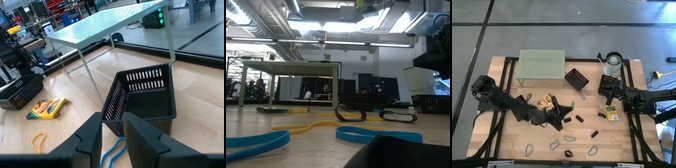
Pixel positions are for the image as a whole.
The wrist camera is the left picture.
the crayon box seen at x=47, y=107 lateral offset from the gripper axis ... Left by 6.0 in
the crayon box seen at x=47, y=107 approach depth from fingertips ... 12.2 in
